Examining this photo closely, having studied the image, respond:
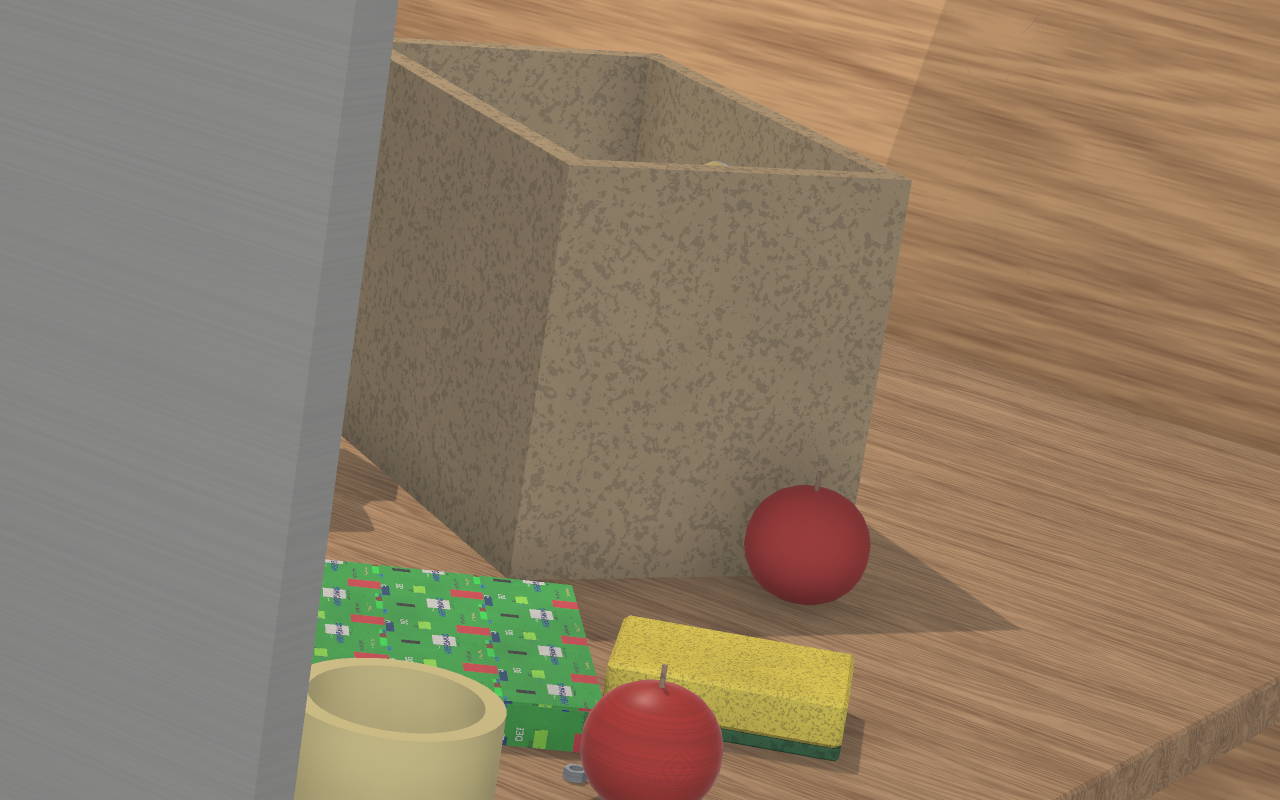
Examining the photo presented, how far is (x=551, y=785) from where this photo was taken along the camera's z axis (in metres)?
1.53

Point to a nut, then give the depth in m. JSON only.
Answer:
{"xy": [574, 773], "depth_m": 1.533}

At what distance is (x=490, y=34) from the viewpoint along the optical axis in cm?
254.7

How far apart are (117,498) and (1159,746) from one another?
30.84 inches

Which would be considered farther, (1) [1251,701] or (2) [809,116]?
(2) [809,116]

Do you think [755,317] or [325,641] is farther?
[755,317]

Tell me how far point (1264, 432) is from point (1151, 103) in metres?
0.23

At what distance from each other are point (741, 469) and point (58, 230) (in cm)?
82.4

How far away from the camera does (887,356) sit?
2.35 metres

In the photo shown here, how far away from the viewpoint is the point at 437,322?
1.87m

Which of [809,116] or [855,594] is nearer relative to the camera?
[855,594]

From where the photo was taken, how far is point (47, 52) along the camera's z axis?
1.03 metres

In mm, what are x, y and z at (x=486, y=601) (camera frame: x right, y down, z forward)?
(-74, 98, 1685)

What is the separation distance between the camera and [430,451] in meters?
1.87

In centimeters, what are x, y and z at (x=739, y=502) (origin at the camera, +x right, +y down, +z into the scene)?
(5.3, 5.4, 183.3)

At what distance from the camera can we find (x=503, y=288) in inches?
70.62

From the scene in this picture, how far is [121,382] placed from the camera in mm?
1035

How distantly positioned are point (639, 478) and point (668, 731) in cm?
33.6
